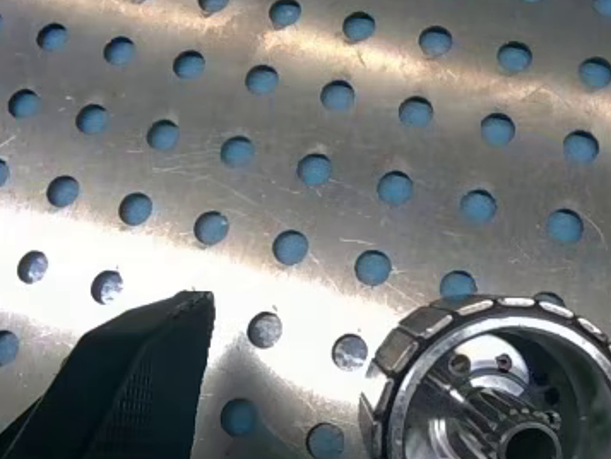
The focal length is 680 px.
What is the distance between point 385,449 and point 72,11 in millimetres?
121

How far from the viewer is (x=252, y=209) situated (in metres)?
0.135

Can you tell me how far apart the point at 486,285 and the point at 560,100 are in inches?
1.66

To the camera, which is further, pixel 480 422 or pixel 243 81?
pixel 243 81

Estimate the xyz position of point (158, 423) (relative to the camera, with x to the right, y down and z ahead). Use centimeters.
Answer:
(-1.7, 2.3, 8.1)

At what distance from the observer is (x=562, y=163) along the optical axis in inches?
5.11

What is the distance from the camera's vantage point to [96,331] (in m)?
0.084

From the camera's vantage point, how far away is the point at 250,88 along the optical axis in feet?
0.471

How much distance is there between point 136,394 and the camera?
7.4 centimetres

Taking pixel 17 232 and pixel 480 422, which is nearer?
pixel 480 422

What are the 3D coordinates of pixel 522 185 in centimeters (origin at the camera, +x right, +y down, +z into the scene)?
(4.3, -0.9, 12.9)

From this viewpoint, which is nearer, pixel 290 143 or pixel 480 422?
pixel 480 422

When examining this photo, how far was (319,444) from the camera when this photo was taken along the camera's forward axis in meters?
0.119

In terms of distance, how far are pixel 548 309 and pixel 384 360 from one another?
0.93 inches

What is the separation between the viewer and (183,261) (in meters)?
0.133

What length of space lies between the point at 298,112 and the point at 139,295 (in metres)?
0.048

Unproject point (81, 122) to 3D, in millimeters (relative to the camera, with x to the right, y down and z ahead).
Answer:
(-47, -22, 146)

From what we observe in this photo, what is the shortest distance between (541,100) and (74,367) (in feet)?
0.338

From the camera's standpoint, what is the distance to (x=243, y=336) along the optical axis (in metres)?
0.127

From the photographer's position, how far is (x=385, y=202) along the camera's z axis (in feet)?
0.432

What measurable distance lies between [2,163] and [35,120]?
0.036 ft
